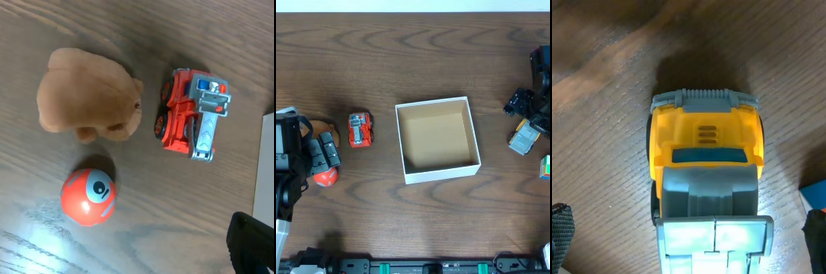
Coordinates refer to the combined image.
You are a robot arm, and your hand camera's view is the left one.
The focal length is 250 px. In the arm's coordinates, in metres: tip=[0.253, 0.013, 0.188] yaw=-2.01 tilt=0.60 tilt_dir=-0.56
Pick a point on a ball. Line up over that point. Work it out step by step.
Ball: pixel (88, 197)
Spot straight below the gripper: (93, 193)
Gap right in the picture ≈ -0.005 m
Gap up in the picture ≈ -0.004 m
Picture right, in the arm's axes = (cos(yaw), sin(yaw)) = (cos(-2.01), sin(-2.01)) = (-0.425, -0.905)
Picture up, in the arm's axes = (-sin(yaw), cos(yaw)) = (0.905, -0.425)
Move = gap right * picture right + gap up * picture up = -0.005 * (-0.425, -0.905) + (-0.004) * (0.905, -0.425) = (-0.001, 0.006) m
New position = tip + move = (0.253, 0.013) + (-0.001, 0.006) = (0.252, 0.019) m
Distance to move = sqrt((-0.001)^2 + 0.006^2) = 0.006 m
Already lined up (within 0.02 m)? 0.006 < 0.02, so yes
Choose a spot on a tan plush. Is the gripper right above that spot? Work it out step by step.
Tan plush: pixel (87, 94)
Spot straight below the gripper: (93, 193)
Gap right in the picture ≈ -0.008 m
Gap up in the picture ≈ 0.086 m
Picture right, in the arm's axes = (cos(yaw), sin(yaw)) = (cos(-2.01), sin(-2.01)) = (-0.425, -0.905)
Picture up, in the arm's axes = (-sin(yaw), cos(yaw)) = (0.905, -0.425)
Move = gap right * picture right + gap up * picture up = -0.008 * (-0.425, -0.905) + 0.086 * (0.905, -0.425) = (0.081, -0.029) m
New position = tip + move = (0.253, 0.013) + (0.081, -0.029) = (0.334, -0.016) m
Distance to move = sqrt(0.081^2 + (-0.029)^2) = 0.086 m
Lined up (within 0.02 m)? 0.086 >= 0.02, so no
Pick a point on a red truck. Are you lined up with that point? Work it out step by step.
Red truck: pixel (193, 114)
Spot straight below the gripper: (93, 193)
Gap right in the picture ≈ 0.098 m
Gap up in the picture ≈ 0.077 m
Picture right, in the arm's axes = (cos(yaw), sin(yaw)) = (cos(-2.01), sin(-2.01)) = (-0.425, -0.905)
Picture up, in the arm's axes = (-sin(yaw), cos(yaw)) = (0.905, -0.425)
Move = gap right * picture right + gap up * picture up = 0.098 * (-0.425, -0.905) + 0.077 * (0.905, -0.425) = (0.028, -0.121) m
New position = tip + move = (0.253, 0.013) + (0.028, -0.121) = (0.281, -0.108) m
Distance to move = sqrt(0.028^2 + (-0.121)^2) = 0.124 m
Lined up (within 0.02 m)? 0.124 >= 0.02, so no
